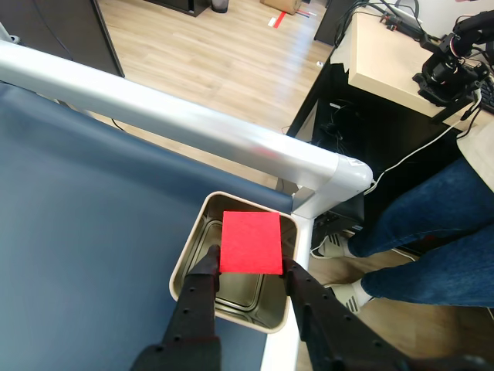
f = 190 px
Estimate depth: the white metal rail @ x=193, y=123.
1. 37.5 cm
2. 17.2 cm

2.

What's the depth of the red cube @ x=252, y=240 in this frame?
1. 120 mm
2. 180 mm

1.

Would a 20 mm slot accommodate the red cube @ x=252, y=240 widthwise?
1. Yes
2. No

2.

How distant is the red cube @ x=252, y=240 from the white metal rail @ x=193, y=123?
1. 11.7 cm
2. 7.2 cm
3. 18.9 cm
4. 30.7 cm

1.

